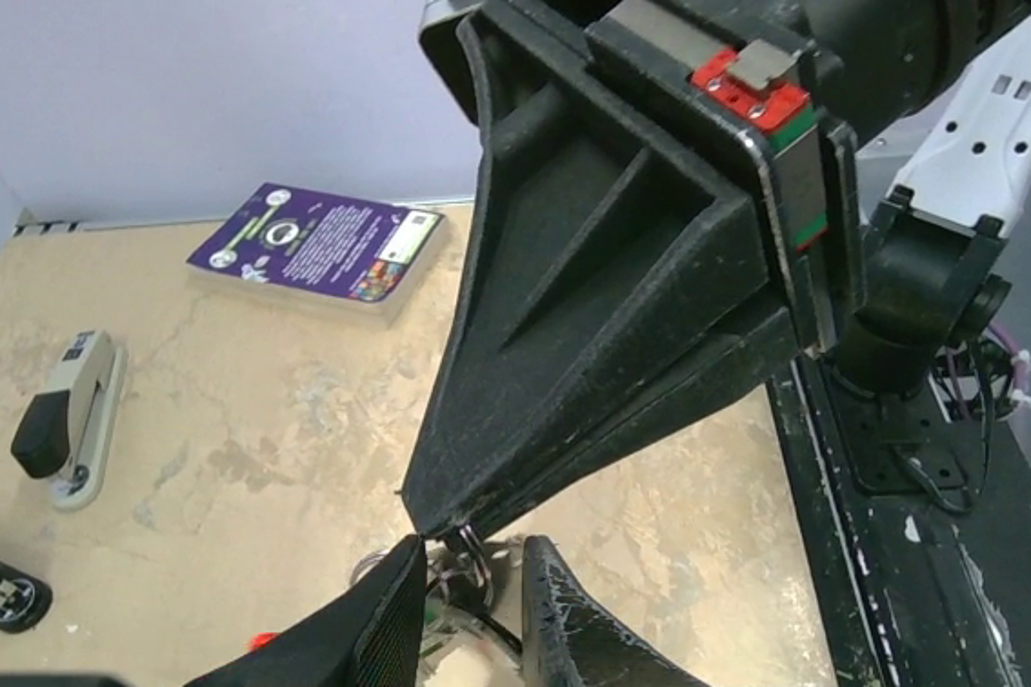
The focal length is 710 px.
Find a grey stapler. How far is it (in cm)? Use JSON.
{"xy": [66, 424], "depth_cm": 49.9}
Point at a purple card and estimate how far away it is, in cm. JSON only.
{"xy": [297, 238], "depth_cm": 63.2}
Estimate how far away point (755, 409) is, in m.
0.512
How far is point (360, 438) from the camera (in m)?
0.526
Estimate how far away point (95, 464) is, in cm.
52.4
